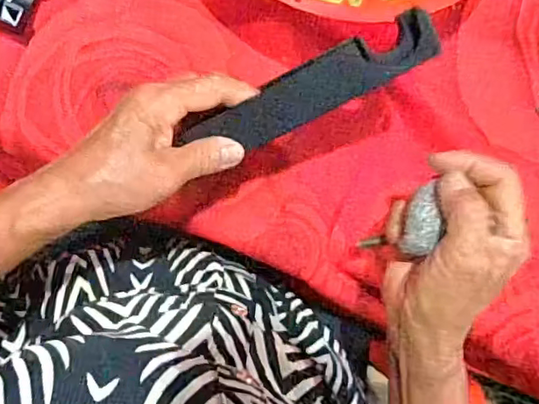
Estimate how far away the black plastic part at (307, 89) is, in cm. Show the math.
Edge pixels: (177, 145), (433, 22)
Real size ~ 16.8 cm
Size in pixels = sqrt((433 - 177)**2 + (145 - 22)**2) = 284 px
Focal length ~ 560 px
Depth = focal length * real size / size in pixels = 560 * 16.8 / 284 = 33.1 cm
